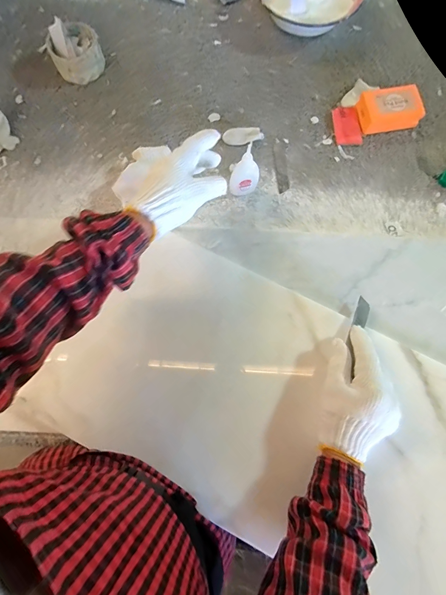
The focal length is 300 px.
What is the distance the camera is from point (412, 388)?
0.388m

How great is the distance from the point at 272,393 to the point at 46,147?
0.535 meters

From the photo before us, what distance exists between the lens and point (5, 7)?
1.872 ft

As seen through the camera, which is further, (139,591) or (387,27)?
(387,27)

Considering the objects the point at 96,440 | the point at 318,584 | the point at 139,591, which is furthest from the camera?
the point at 96,440

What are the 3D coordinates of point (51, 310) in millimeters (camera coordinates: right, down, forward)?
(-157, 12, 275)

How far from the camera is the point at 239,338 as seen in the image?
0.411 metres

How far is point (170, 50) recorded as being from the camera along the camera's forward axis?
54.8 centimetres

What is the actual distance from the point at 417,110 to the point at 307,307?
38.1 cm

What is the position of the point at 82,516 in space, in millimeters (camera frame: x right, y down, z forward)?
(-102, 159, 219)

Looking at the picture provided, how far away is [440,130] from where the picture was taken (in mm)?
510

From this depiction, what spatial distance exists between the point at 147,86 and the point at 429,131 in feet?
1.614

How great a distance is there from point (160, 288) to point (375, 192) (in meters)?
0.372

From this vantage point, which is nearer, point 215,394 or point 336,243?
point 215,394

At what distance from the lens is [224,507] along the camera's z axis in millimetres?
363

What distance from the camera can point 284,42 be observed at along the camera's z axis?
554 mm

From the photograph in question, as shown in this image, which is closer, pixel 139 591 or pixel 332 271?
pixel 139 591

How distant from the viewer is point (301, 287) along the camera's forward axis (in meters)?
0.433

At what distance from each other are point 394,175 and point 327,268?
0.208m

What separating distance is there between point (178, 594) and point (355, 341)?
300mm

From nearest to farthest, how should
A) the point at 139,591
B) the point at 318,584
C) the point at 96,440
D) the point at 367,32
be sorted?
the point at 139,591 < the point at 318,584 < the point at 96,440 < the point at 367,32

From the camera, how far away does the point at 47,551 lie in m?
0.165

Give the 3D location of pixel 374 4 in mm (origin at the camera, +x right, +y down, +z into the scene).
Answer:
(286, -555, 570)
